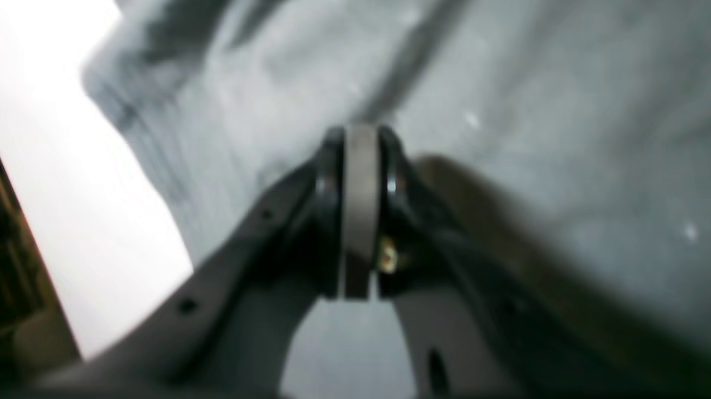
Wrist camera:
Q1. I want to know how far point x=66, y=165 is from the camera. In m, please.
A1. 0.246 metres

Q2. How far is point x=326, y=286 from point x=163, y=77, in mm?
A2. 127 millimetres

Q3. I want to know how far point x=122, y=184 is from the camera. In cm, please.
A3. 21.4 centimetres

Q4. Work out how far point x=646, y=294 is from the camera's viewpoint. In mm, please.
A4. 100 millimetres

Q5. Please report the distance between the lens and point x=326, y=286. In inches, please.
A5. 4.1 inches

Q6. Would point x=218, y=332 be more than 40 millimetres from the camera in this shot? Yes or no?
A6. yes

